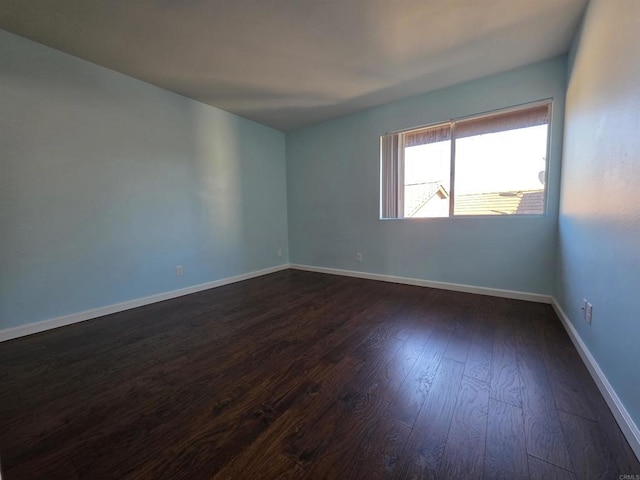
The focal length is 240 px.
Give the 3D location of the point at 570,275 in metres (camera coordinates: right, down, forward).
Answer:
(2.06, 0.29, 2.01)

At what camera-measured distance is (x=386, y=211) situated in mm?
3719

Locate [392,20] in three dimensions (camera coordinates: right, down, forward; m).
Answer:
(0.57, -1.74, 1.94)

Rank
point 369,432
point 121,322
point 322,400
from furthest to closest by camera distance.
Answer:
point 121,322 > point 322,400 > point 369,432

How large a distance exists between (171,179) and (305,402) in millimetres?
2993

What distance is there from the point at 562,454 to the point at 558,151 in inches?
107

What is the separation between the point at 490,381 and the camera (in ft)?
4.75

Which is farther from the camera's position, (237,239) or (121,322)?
(237,239)

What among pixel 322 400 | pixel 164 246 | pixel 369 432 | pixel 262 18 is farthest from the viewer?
pixel 164 246

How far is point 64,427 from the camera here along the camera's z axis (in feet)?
3.94

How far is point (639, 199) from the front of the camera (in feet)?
3.45

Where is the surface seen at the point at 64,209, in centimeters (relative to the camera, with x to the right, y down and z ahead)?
(-243, -29, 233)

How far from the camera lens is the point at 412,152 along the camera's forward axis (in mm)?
3535

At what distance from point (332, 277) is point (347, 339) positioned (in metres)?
2.05

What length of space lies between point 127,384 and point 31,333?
5.02 ft

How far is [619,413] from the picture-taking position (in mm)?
1130

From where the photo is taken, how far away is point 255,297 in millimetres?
3078

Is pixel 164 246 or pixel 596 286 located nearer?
pixel 596 286

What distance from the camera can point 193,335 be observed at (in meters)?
2.12

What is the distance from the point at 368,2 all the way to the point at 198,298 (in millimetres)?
3373

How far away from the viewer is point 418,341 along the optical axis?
192cm

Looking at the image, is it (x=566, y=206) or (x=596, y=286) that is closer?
(x=596, y=286)

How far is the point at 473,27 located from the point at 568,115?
3.98 feet
